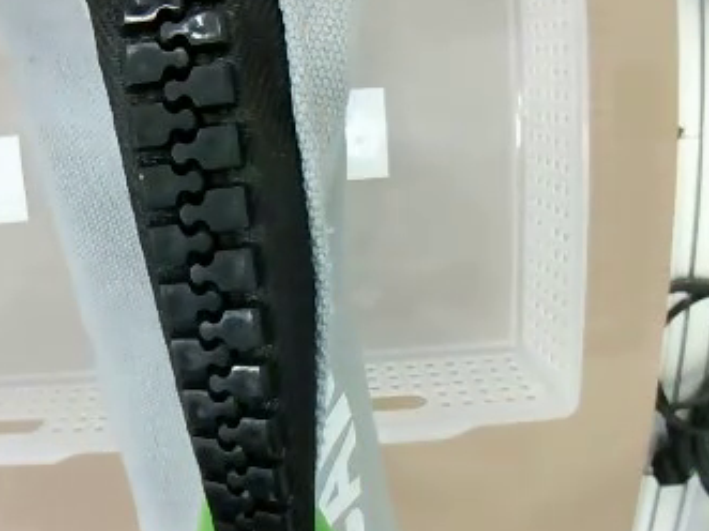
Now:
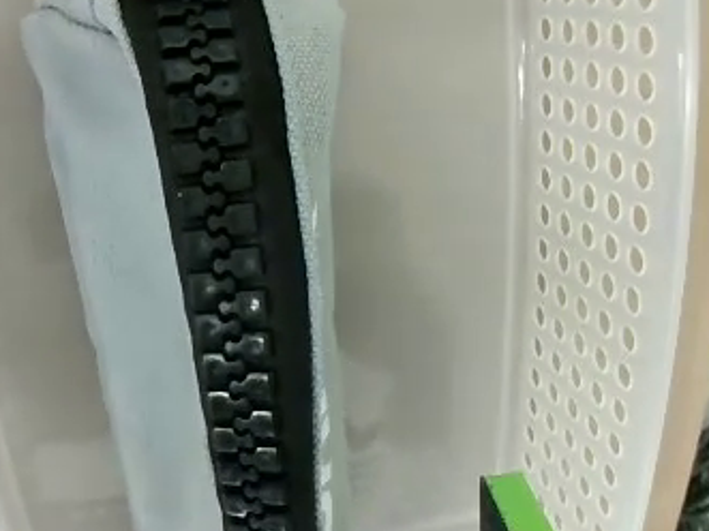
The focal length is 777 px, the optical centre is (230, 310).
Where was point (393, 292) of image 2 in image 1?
[439, 184]
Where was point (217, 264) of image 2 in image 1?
moved
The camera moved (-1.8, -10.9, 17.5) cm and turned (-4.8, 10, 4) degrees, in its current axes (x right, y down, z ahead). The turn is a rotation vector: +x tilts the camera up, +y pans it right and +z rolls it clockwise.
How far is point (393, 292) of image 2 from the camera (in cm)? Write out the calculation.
Match in image 1: (439, 184)
Lens distortion: too large to triangulate
Depth by eye ≈ 26.6 cm
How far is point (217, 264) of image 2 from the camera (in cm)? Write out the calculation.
Match in image 1: it moved, so can't triangulate
Depth by eye ≈ 15.4 cm
